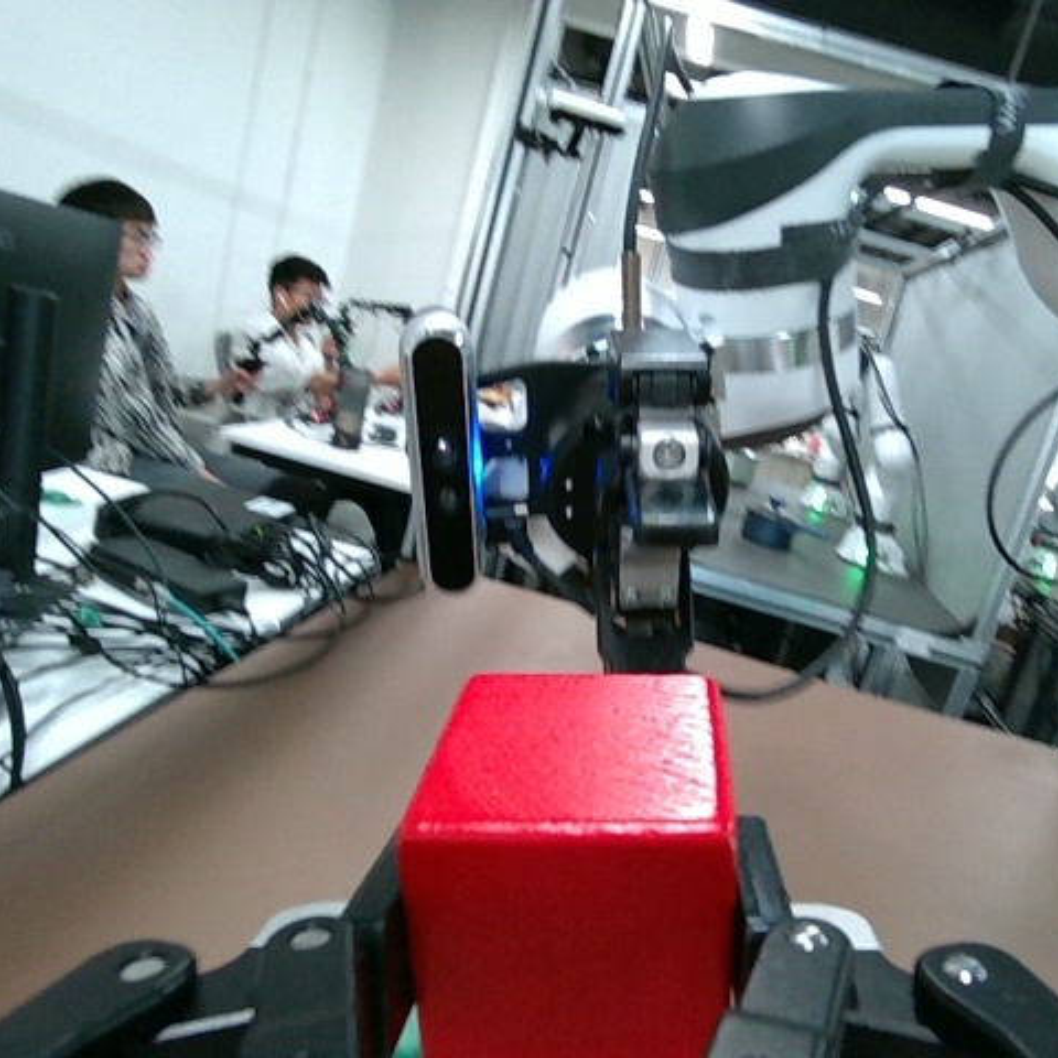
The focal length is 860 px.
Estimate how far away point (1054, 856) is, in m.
1.009
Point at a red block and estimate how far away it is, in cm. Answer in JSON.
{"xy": [567, 836], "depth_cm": 12.2}
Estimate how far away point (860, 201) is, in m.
0.436
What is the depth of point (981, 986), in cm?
10.2
